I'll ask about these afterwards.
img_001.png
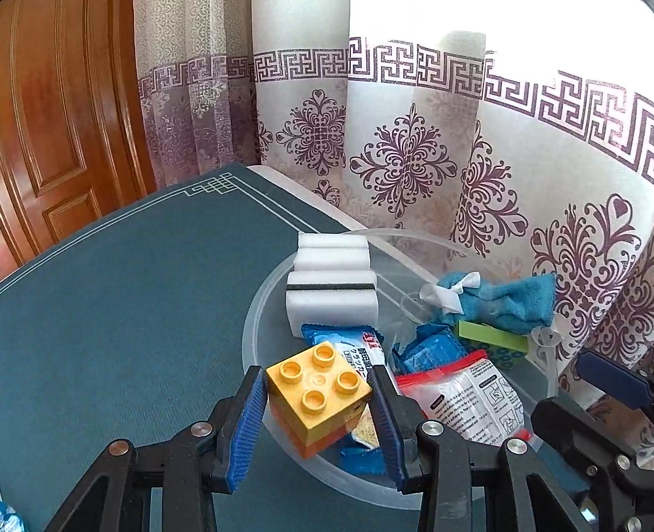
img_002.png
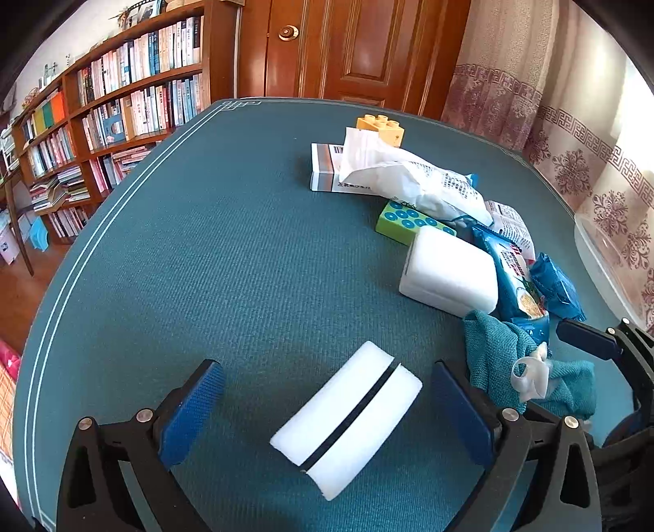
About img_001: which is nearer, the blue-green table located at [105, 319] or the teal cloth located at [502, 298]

The teal cloth

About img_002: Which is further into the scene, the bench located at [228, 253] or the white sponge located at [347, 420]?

The bench

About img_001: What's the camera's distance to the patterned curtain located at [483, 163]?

22 centimetres

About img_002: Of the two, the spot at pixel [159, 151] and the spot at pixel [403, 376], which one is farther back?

The spot at pixel [159, 151]

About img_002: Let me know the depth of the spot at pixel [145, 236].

16 centimetres

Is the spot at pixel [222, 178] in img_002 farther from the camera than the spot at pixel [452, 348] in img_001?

Yes

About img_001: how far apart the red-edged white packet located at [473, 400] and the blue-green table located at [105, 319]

30 centimetres

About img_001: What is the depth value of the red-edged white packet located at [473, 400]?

12 centimetres

